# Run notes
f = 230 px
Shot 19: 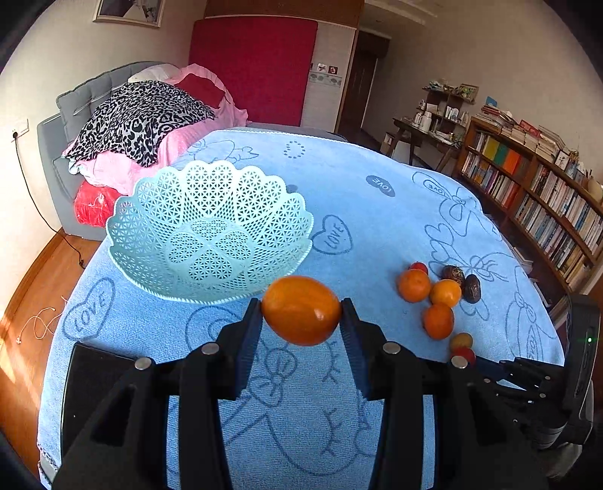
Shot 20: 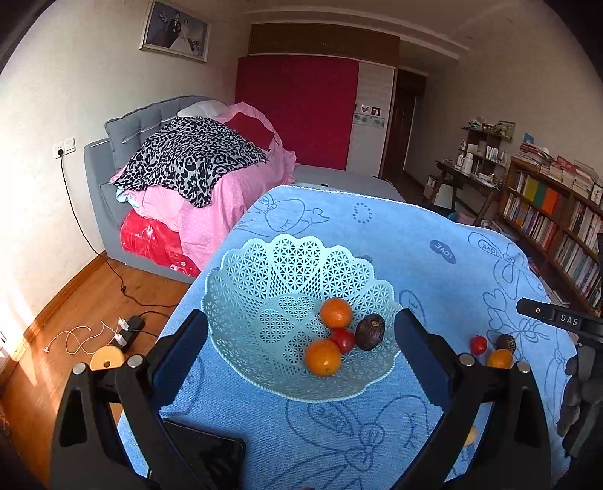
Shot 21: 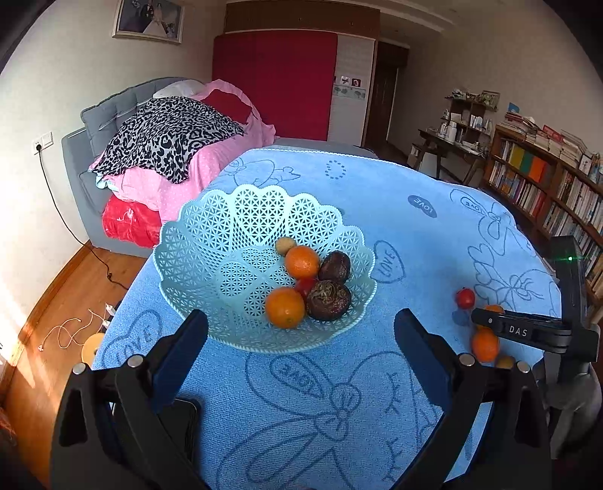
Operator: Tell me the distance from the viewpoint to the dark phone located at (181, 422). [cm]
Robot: Around 11.4 centimetres.
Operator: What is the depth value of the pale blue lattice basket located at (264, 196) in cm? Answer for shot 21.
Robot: Around 29.5 centimetres.
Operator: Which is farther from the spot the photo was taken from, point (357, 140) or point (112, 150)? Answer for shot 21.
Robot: Point (357, 140).
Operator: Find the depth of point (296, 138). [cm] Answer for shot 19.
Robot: Around 52.5 centimetres.
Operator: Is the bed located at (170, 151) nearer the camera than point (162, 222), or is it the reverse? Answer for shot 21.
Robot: The bed located at (170, 151).
